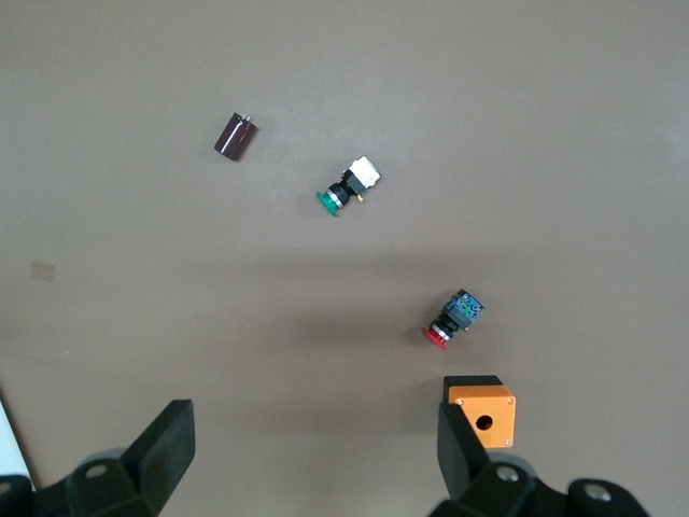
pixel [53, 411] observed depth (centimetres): 59
